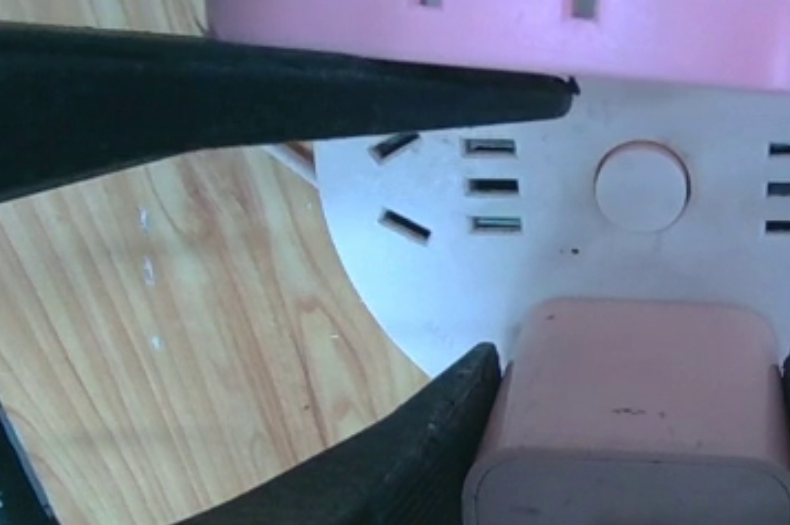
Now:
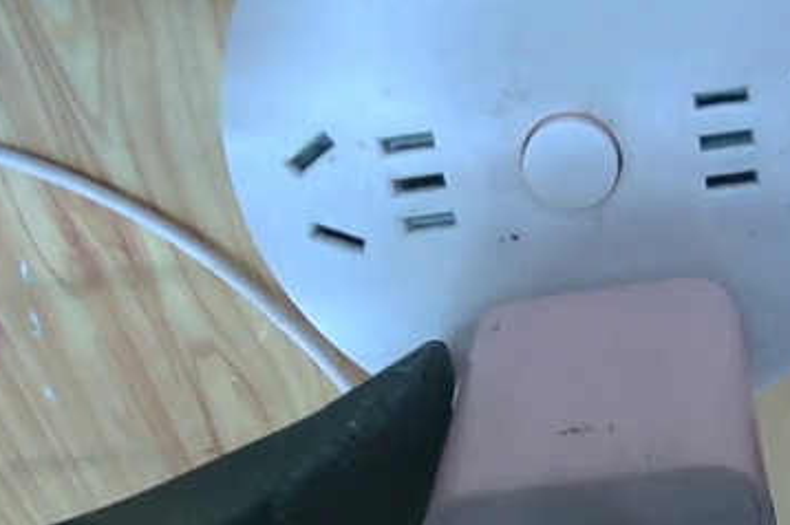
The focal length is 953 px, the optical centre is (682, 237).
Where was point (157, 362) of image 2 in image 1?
[263, 316]
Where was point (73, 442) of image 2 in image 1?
[175, 391]
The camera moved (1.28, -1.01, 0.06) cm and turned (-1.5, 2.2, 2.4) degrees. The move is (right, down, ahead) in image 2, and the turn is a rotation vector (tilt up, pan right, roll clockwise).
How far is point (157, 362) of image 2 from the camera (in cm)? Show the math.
Same point in image 1: (263, 316)
Lens distortion: small
With the camera's turn undone = (263, 316) rotated by (1.5, -2.2, -2.4) degrees = (223, 311)
Parallax in x = 223 - 157 = 66 px
Pixels from centre = 223 - 682 = -459 px
Depth = (focal length * move right - pixels from centre * move ahead) / parallax = (953 * 1.28 - (-459) * 0.06) / 66 = (1219.84 - (-27.54)) / 66 = 1247.38 / 66 = 18.9 cm
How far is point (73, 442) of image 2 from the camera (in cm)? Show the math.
Same point in image 1: (175, 391)
Lens distortion: small
With the camera's turn undone = (175, 391) rotated by (1.5, -2.2, -2.4) degrees = (136, 391)
Parallax in x = 136 - 73 = 63 px
Pixels from centre = 136 - 682 = -546 px
Depth = (focal length * move right - pixels from centre * move ahead) / parallax = (953 * 1.28 - (-546) * 0.06) / 63 = (1219.84 - (-32.76)) / 63 = 1252.6 / 63 = 19.9 cm
